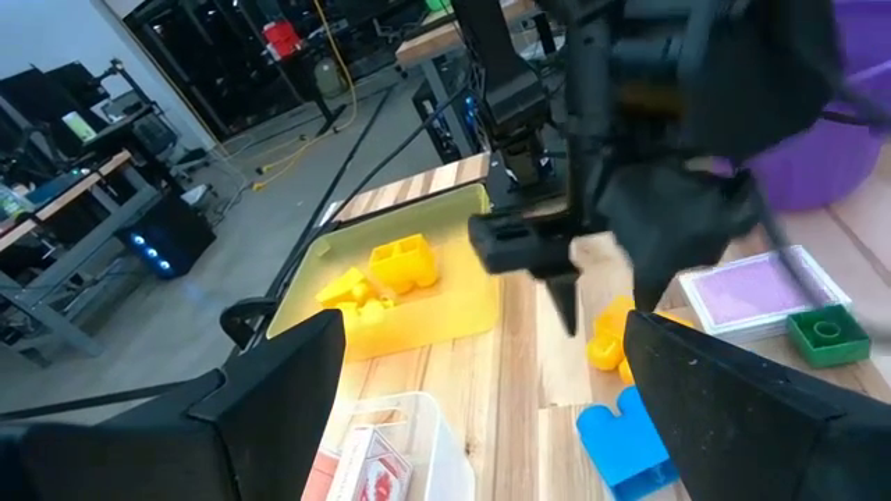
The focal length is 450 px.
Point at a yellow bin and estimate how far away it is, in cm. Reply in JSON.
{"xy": [447, 312], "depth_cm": 43.4}
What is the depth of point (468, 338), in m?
0.455
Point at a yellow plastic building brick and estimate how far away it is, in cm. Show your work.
Location: (404, 262)
Edges: (373, 276), (434, 256)
Size in pixels = sqrt((434 - 373)^2 + (276 - 256)^2) = 64 px
Physical size ≈ 7.5 cm
Depth = focal length * physical size / size in pixels = 450 * 7.5 / 64 = 52.7 cm
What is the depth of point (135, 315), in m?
3.169
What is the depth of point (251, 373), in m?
0.072
